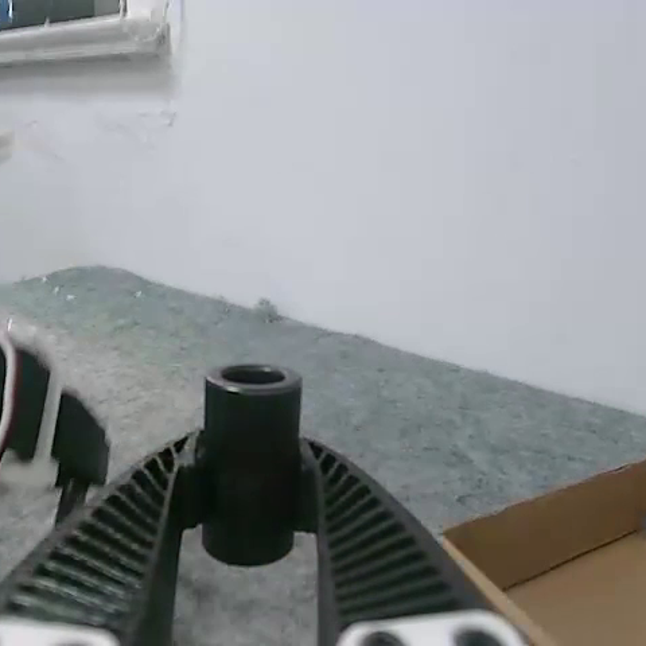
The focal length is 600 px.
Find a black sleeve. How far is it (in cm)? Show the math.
Position in the image: (253, 444)
Edges: (245, 566), (253, 364)
Apparent size = √((253 - 245)² + (566 - 364)²) = 202 px
True size ≈ 4.0 cm
Distance = focal length · true size / apparent size = 600 · 4.0 / 202 = 11.9 cm
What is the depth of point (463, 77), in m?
0.456
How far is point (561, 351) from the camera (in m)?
0.457
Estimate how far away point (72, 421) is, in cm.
19.7
